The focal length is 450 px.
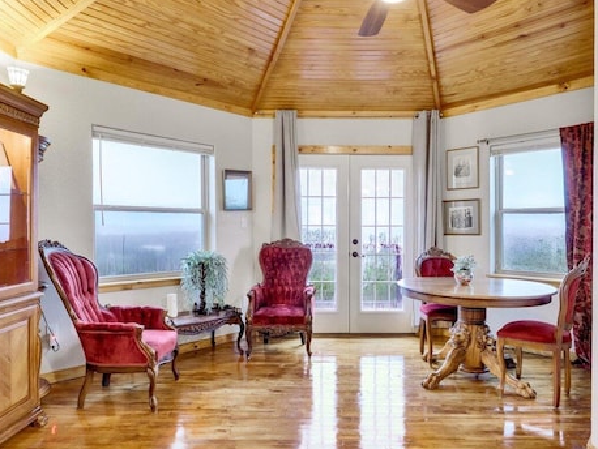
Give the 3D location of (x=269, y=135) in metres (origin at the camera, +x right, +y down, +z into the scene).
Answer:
(-0.34, -1.04, 5.34)

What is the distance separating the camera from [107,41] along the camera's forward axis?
13.3 ft

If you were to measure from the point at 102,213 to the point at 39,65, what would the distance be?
4.34 ft

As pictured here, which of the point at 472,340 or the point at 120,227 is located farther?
the point at 120,227

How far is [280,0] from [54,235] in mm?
2858

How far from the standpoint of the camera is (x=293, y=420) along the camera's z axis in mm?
2962

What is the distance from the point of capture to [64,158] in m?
3.98

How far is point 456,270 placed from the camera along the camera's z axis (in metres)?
3.58

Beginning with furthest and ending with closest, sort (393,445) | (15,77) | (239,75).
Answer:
(239,75) → (15,77) → (393,445)

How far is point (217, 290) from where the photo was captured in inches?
180

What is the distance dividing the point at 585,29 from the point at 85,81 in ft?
14.4

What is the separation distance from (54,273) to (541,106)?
4.58 m

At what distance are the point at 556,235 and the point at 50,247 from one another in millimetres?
4490

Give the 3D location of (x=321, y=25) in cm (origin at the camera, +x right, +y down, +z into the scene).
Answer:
(23, -195, 447)

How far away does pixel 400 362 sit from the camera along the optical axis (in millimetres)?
4191

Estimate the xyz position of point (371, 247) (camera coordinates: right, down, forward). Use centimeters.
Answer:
(85, 27, 527)

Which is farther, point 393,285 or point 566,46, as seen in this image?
point 393,285

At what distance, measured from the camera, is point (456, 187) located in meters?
5.09

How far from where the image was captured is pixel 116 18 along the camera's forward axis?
389cm

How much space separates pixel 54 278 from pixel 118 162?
4.87 ft

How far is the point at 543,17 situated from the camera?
391 centimetres

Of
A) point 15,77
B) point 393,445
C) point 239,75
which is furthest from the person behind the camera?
point 239,75

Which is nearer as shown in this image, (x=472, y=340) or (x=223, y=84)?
(x=472, y=340)
